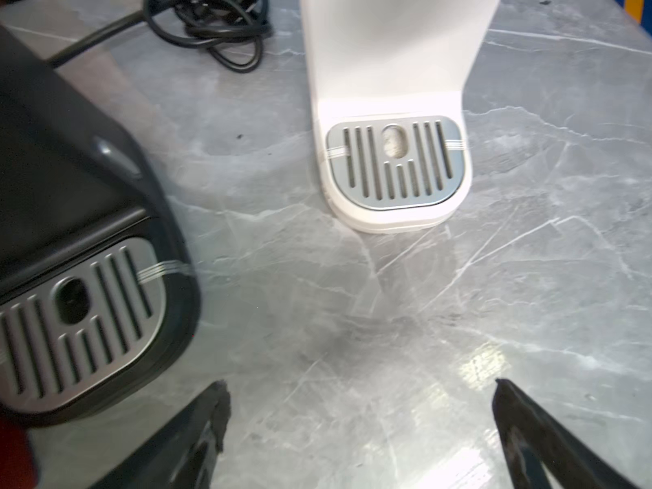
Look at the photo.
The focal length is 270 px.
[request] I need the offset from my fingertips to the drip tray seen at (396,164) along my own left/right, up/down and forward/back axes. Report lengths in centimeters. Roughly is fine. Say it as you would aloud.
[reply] Right by two centimetres / up by four centimetres / forward by fourteen centimetres
